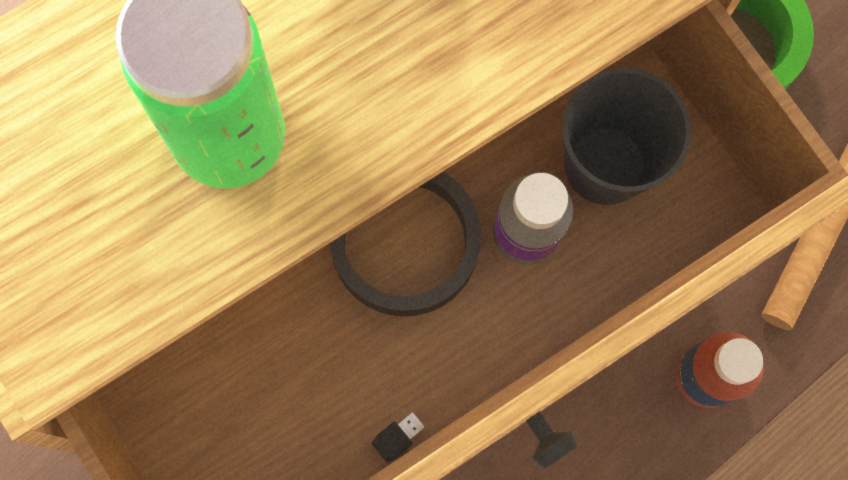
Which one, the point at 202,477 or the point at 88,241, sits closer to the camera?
the point at 88,241

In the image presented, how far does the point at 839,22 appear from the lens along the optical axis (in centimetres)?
103.6

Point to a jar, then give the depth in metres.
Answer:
(204,86), 0.535 metres

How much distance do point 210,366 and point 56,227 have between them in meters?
0.168

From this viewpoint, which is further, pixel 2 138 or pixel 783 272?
pixel 783 272

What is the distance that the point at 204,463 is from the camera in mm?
794

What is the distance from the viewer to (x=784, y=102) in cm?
73.5

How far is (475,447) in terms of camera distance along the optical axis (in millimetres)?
665

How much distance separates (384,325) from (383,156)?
162mm

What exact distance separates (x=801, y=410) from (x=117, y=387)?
1075 millimetres

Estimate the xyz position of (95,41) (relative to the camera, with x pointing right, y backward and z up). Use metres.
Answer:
(-0.175, -0.694, 0.106)

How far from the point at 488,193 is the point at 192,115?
31.4cm

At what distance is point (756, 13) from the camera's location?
1030mm

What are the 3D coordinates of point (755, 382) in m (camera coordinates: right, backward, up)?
(0.229, -0.900, -0.098)

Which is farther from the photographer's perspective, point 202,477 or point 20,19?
point 202,477

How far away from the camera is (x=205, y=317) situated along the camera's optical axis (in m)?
0.665

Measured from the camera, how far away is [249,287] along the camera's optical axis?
0.668 m

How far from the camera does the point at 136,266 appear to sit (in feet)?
2.196
